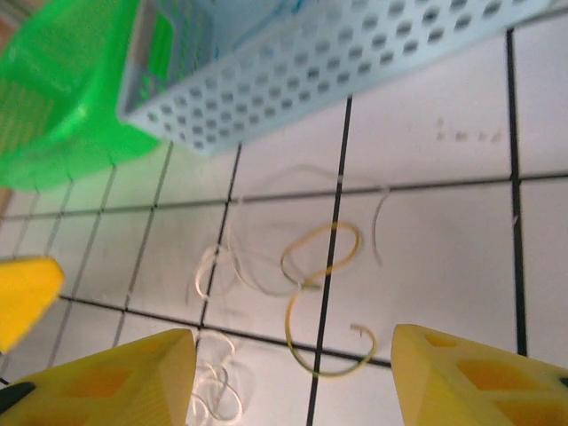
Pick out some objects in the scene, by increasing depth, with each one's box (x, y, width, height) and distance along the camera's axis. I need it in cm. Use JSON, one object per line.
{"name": "yellow object", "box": [0, 258, 64, 94], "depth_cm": 20.6}
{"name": "light blue plastic basket", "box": [118, 0, 433, 154], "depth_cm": 22.1}
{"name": "white string", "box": [191, 330, 52, 96], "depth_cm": 23.7}
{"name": "white string", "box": [193, 165, 197, 135], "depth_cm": 26.8}
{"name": "green plastic basket", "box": [0, 0, 158, 190], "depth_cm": 56.2}

